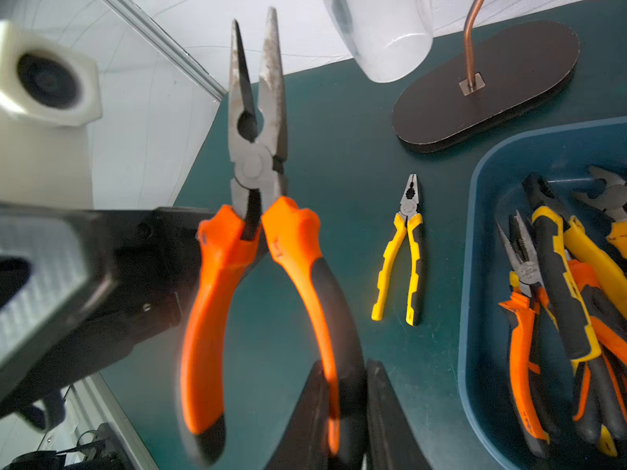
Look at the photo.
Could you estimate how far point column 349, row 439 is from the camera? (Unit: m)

0.062 m.

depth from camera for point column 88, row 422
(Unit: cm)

Somewhere near 55.8 cm.

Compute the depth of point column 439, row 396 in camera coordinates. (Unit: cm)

Close to 24.6 cm.

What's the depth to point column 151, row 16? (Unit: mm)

I'd estimate 655 mm.

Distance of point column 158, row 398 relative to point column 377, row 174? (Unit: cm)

Around 50.0 cm.

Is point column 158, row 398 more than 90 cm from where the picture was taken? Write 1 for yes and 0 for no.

0

